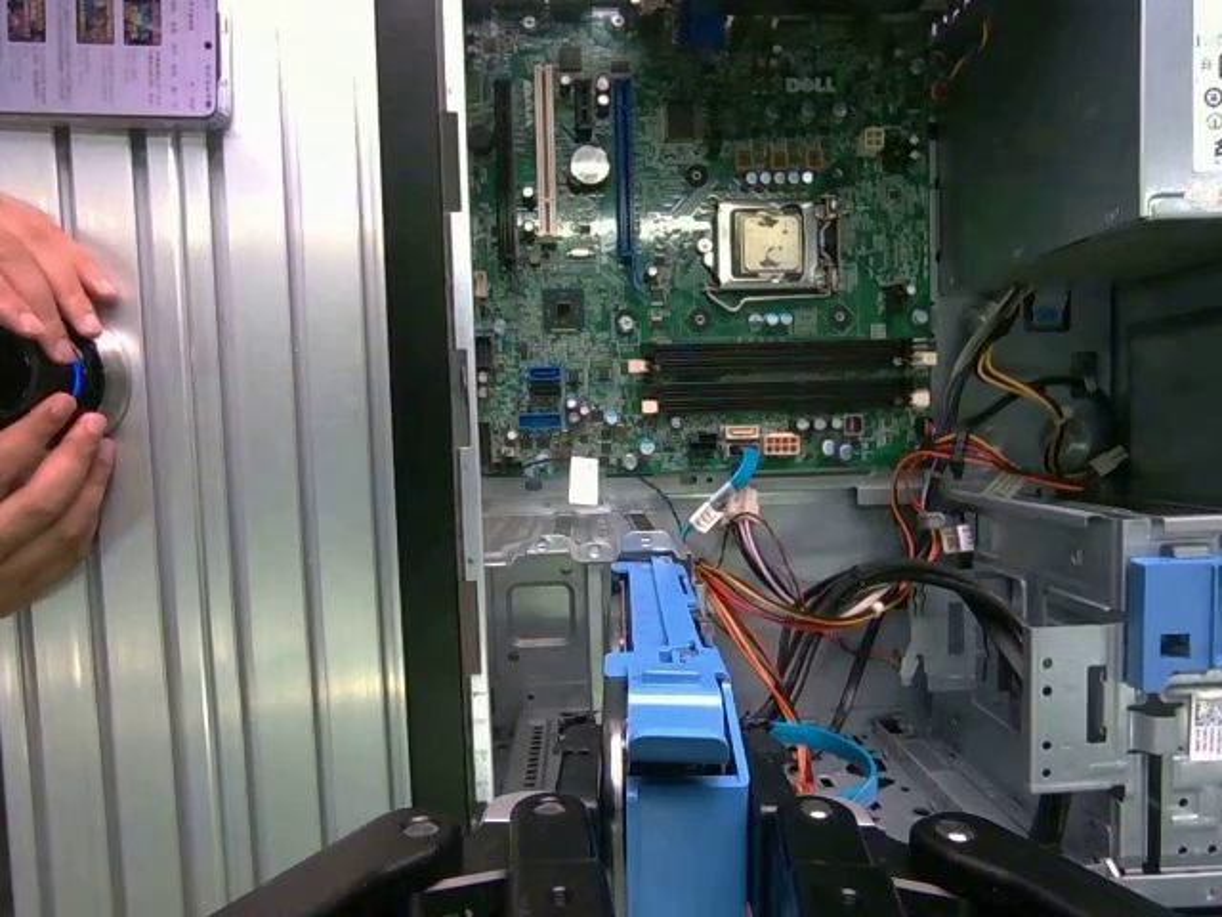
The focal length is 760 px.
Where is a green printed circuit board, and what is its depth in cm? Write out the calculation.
Pixel: (701, 220)
Endpoints: (698, 51), (704, 469)
Size in pixels = √((704 - 698)² + (469 - 51)²) = 418 px
True size ≈ 21.7 cm
Depth = focal length · true size / size in pixels = 760 · 21.7 / 418 = 39.5 cm
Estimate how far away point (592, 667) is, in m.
0.396
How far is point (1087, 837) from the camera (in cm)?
29.1
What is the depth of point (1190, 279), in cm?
36.1
